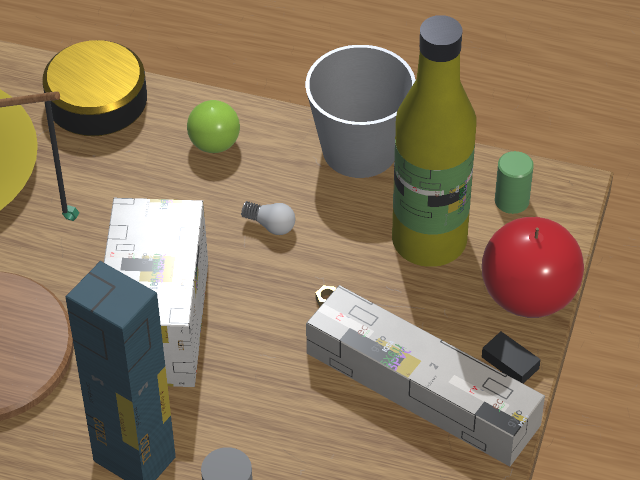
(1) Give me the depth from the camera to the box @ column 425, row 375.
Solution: The camera is 4.8 ft from the box @ column 425, row 375.
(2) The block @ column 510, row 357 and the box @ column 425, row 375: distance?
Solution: Roughly 0.3 ft.
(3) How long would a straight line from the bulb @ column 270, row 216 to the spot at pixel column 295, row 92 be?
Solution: 3.8 ft or so.
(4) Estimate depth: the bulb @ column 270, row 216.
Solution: Roughly 5.2 ft from the viewpoint.
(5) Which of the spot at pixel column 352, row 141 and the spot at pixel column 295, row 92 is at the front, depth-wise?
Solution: The spot at pixel column 352, row 141 sits closer.
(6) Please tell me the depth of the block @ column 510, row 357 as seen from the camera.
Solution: About 5.0 ft from the camera.
